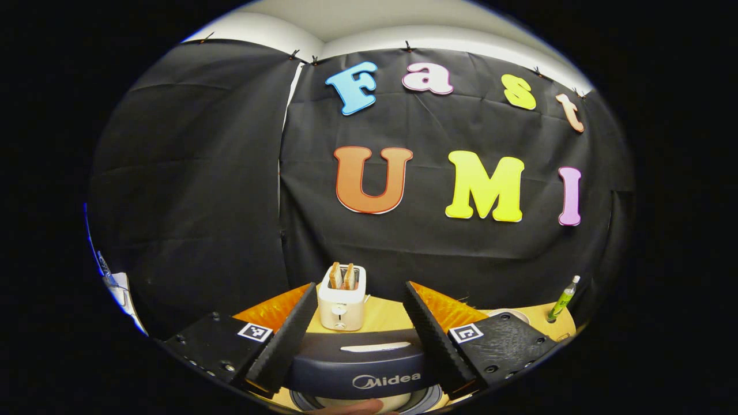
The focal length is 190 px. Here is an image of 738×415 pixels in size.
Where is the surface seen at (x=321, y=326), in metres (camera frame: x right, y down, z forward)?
(-0.156, 0.429, 0.476)

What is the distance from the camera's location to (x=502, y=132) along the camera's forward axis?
555mm

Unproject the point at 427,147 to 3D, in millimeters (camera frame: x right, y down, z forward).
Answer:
(237, -290, 681)

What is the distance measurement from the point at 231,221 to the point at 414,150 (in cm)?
87.1

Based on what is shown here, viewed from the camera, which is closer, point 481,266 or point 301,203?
point 481,266

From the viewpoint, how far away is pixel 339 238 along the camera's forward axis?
0.777m

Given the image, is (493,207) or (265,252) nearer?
(493,207)

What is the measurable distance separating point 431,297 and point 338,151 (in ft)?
2.505

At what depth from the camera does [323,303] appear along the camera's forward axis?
0.439 meters

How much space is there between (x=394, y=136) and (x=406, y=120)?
10.4 centimetres

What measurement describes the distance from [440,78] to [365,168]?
0.639 metres

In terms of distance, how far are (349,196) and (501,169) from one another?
0.664 meters

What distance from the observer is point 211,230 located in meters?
0.583

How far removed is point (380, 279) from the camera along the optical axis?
75.5 cm

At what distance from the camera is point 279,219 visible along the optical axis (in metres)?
0.863

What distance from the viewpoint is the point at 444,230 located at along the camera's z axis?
0.688m

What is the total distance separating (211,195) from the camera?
22.43 inches

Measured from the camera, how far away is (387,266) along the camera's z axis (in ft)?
2.442

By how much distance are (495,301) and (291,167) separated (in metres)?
1.261

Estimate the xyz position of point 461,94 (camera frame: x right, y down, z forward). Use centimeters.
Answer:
(42.0, -60.2, 59.5)
